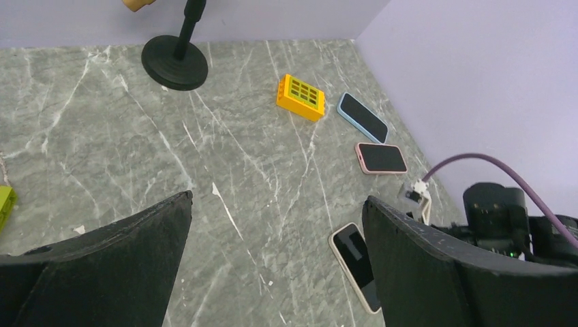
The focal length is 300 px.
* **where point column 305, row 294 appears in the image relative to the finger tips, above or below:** below
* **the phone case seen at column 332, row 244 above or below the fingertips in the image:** below
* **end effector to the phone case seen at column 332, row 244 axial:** 5.5 inches
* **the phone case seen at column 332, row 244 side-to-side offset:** 3.3 inches right
